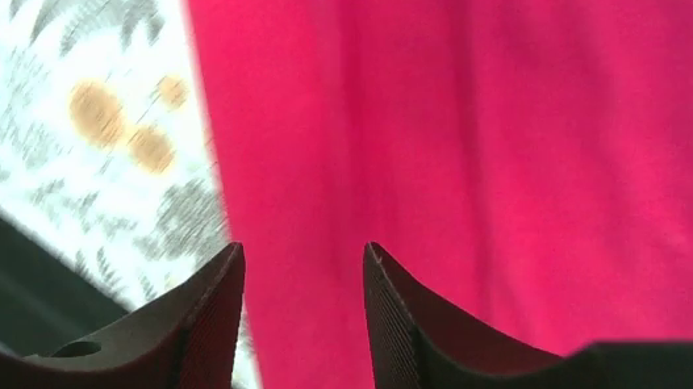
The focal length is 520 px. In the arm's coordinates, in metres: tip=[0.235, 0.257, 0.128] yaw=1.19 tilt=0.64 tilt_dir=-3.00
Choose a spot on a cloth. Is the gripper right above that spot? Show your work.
Cloth: at (462, 63)
Where the gripper would land: (385, 158)
Offset right in the image ≈ 0.032 m
Offset up in the image ≈ 0.045 m
Image right, in the arm's axes = (cos(yaw), sin(yaw)) = (cos(1.19), sin(1.19)) = (0.372, 0.928)
Image up, in the arm's axes = (-sin(yaw), cos(yaw)) = (-0.928, 0.372)
Move = offset right × image right + offset up × image up = 0.032 × (0.372, 0.928) + 0.045 × (-0.928, 0.372) = (-0.030, 0.046) m
Goal = tip + move = (0.235, 0.257) + (-0.030, 0.046) = (0.205, 0.303) m
Distance to move = √((-0.030)² + 0.046²) = 0.055 m
Lined up (within 0.02 m)? 0.055 ≥ 0.02, so no
